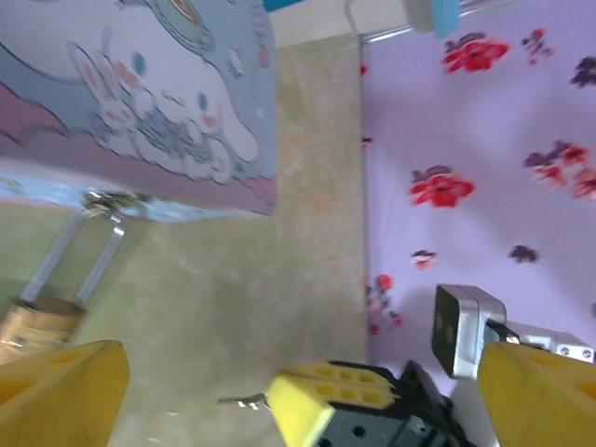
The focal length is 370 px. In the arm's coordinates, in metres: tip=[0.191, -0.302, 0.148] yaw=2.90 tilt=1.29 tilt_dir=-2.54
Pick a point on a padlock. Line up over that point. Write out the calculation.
Padlock: at (40, 325)
Going straight down, the gripper lands at: (30, 330)
Gap right in the picture ≈ 0.003 m
Gap up in the picture ≈ 0.002 m
Picture right, in the arm's axes = (cos(yaw), sin(yaw)) = (cos(2.90), sin(2.90)) = (-0.971, 0.239)
Picture up, in the arm's axes = (-sin(yaw), cos(yaw)) = (-0.239, -0.971)
Move = gap right · picture right + gap up · picture up = 0.003 · (-0.971, 0.239) + 0.002 · (-0.239, -0.971) = (-0.003, -0.001) m
New position = tip + move = (0.191, -0.302) + (-0.003, -0.001) = (0.188, -0.303) m
Distance to move = √((-0.003)² + (-0.001)²) = 0.003 m
Lined up before moving (within 0.02 m)? 0.003 < 0.02, so yes
